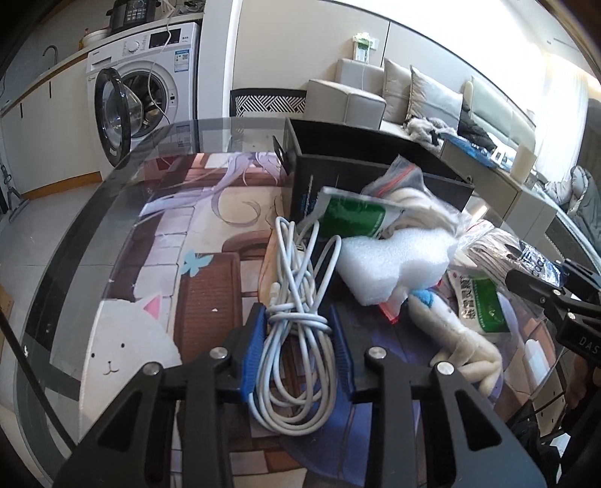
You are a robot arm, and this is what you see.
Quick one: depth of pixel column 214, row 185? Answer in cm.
24

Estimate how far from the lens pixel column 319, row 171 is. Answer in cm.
14

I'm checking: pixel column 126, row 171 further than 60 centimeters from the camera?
no

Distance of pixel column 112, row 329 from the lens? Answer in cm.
11

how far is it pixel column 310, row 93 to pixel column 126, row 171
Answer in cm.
136

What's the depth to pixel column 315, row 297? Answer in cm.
12

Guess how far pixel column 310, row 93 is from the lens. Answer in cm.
124

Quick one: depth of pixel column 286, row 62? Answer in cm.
117

